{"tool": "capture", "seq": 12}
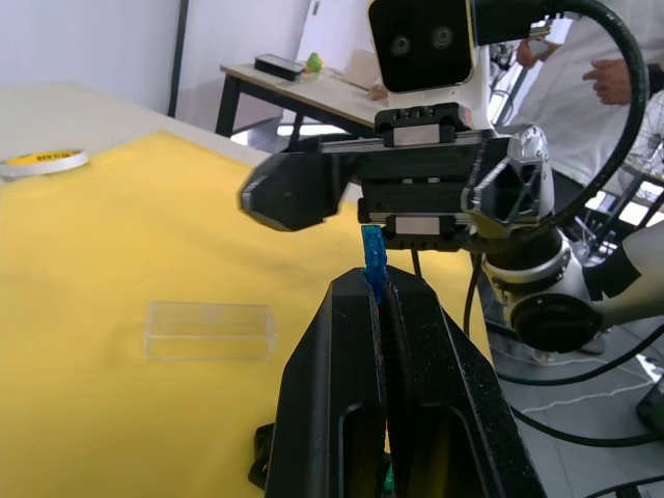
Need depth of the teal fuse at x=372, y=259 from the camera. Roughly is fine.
Measured from the camera, the teal fuse at x=372, y=259 is 4 inches away.
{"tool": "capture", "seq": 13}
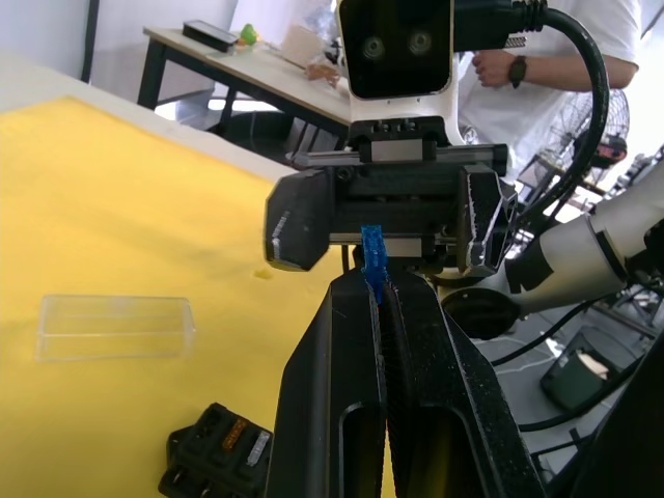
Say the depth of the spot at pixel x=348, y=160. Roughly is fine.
From the lens, the spot at pixel x=348, y=160 is about 6 inches away.
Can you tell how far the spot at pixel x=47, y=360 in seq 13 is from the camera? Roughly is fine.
The range from the camera to the spot at pixel x=47, y=360 in seq 13 is 9 inches.
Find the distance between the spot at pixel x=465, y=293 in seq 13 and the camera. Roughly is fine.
The distance from the camera to the spot at pixel x=465, y=293 in seq 13 is 13 inches.
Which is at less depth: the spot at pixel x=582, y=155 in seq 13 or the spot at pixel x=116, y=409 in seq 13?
Between the spot at pixel x=582, y=155 in seq 13 and the spot at pixel x=116, y=409 in seq 13, the lens is nearest to the spot at pixel x=582, y=155 in seq 13.
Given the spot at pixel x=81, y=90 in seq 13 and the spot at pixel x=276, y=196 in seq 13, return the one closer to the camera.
The spot at pixel x=81, y=90 in seq 13 and the spot at pixel x=276, y=196 in seq 13 differ in depth, and the closer of them is the spot at pixel x=276, y=196 in seq 13.
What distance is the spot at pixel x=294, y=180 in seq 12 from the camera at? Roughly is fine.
The depth at the spot at pixel x=294, y=180 in seq 12 is 6 inches.
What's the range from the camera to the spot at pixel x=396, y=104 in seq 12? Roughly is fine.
The camera is separated from the spot at pixel x=396, y=104 in seq 12 by 7 inches.
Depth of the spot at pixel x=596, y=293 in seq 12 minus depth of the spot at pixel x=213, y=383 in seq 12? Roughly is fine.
Seen from the camera, the spot at pixel x=596, y=293 in seq 12 lies further off than the spot at pixel x=213, y=383 in seq 12 by about 2 inches.
